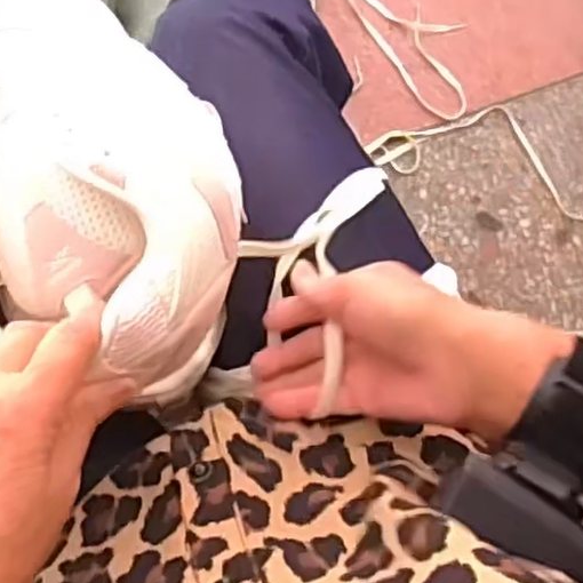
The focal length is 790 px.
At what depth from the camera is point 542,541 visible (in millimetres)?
328

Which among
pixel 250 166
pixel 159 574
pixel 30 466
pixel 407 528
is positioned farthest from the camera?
pixel 250 166

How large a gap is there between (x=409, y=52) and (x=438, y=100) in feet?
0.22

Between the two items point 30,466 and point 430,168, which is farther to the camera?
point 430,168

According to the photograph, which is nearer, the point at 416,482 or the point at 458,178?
the point at 416,482

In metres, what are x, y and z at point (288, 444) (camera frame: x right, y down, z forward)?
(-0.001, 0.074, 0.407)

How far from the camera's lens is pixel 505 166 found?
3.079ft

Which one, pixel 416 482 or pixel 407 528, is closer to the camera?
pixel 407 528

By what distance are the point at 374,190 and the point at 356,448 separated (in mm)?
140

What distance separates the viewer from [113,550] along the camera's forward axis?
36.5 centimetres

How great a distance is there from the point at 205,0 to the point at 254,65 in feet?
0.19

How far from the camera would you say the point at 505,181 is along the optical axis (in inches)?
36.96

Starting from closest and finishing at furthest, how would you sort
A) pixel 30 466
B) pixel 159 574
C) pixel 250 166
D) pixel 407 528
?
pixel 30 466
pixel 407 528
pixel 159 574
pixel 250 166

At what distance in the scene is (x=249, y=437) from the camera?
402mm

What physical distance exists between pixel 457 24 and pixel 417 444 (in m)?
0.67

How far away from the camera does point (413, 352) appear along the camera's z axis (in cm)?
35.5

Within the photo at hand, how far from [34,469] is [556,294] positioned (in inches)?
30.17

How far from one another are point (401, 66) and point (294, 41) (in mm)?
448

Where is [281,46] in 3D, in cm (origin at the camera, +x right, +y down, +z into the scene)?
(-0.6, -15.8, 49.6)

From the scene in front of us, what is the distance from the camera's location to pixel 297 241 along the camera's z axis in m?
0.44

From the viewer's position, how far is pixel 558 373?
328mm

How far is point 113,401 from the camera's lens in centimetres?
32.9

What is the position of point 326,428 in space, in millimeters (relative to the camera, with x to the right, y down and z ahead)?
(18, 69, 423)
